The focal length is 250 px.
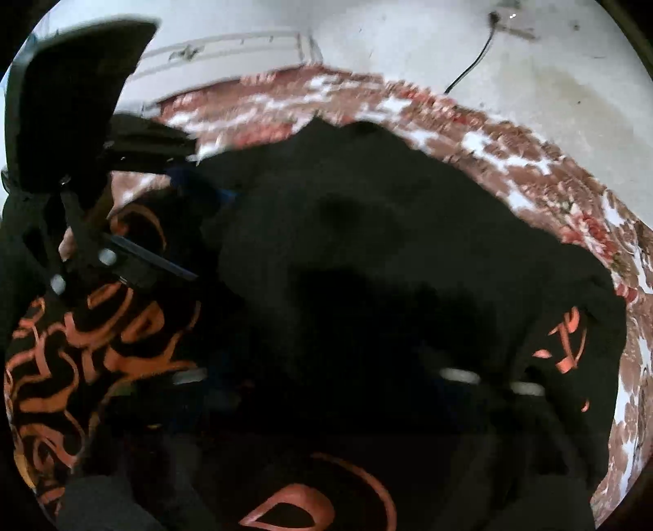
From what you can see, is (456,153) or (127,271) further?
(456,153)

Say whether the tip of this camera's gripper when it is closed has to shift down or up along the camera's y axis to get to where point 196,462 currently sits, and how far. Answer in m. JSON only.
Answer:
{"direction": "down", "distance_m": 0.072}

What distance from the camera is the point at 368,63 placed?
0.792 metres

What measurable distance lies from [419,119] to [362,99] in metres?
0.199

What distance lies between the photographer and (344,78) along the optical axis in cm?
77.1

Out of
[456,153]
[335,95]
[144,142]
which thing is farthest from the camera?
[335,95]

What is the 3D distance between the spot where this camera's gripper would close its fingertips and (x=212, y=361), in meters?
0.078

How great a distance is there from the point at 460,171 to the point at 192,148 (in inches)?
10.83

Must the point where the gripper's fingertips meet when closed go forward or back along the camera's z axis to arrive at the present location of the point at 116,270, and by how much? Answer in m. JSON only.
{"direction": "back", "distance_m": 0.044}

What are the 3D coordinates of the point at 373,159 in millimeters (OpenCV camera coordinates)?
(52, -116, 256)

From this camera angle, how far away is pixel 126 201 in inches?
10.20

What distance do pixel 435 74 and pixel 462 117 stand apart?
0.776 ft

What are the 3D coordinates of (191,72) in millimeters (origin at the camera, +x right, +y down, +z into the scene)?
(-530, -760, 662)

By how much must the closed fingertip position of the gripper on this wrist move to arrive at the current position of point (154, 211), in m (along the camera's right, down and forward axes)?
(-0.185, -0.094, 0.091)

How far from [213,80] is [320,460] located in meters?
1.153

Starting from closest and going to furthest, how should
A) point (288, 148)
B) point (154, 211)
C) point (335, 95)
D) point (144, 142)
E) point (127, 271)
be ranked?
1. point (127, 271)
2. point (144, 142)
3. point (154, 211)
4. point (288, 148)
5. point (335, 95)

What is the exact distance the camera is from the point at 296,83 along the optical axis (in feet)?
2.435

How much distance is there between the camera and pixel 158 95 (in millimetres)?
623

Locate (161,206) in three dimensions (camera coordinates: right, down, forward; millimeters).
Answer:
(-179, -63, 226)

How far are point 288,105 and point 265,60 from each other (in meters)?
0.587

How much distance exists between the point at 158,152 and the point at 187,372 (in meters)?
0.140

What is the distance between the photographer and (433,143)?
0.456 meters

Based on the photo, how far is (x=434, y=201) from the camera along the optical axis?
0.702ft

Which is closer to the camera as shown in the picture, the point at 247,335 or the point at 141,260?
the point at 141,260

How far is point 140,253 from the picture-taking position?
0.310 ft

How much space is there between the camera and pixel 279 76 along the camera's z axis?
783 millimetres

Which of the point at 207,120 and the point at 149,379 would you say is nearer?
the point at 149,379
